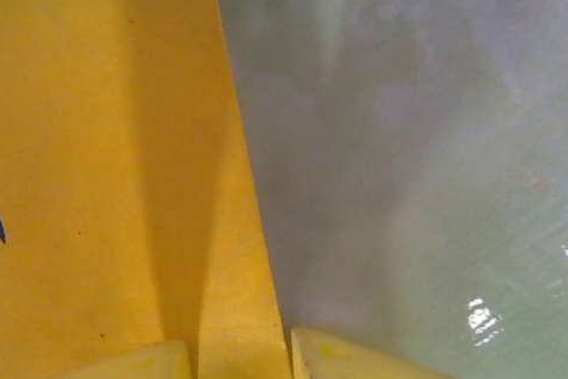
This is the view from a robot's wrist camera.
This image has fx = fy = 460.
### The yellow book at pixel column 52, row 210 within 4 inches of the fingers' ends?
Yes

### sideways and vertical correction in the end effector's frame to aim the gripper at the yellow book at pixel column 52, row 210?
1.4 inches left and 1.1 inches up

